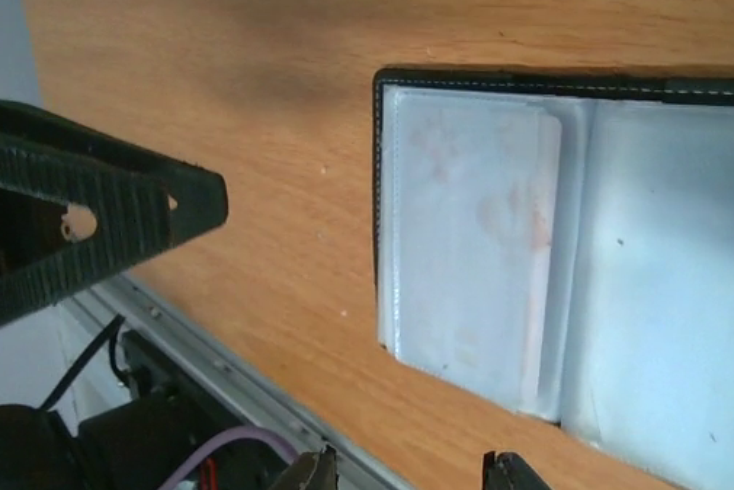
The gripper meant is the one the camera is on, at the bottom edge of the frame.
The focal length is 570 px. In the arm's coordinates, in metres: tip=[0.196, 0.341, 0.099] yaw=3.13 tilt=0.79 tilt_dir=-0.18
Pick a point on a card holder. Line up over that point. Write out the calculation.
Card holder: at (605, 250)
Spot straight below the gripper: (625, 339)
Offset right in the image: about -0.008 m
Offset up in the image: about 0.023 m
Image right, in the arm's axes = (cos(yaw), sin(yaw)) = (cos(3.13), sin(3.13)) = (-1.000, 0.012)
Image up, in the arm's axes = (-sin(yaw), cos(yaw)) = (-0.012, -1.000)
Move = offset right * image right + offset up * image up = -0.008 * (-1.000, 0.012) + 0.023 * (-0.012, -1.000) = (0.008, -0.023) m
Goal = tip + move = (0.196, 0.341) + (0.008, -0.023) = (0.204, 0.318) m
Distance to move = sqrt(0.008^2 + (-0.023)^2) = 0.024 m
Lined up before moving (within 0.02 m)? 0.024 >= 0.02, so no
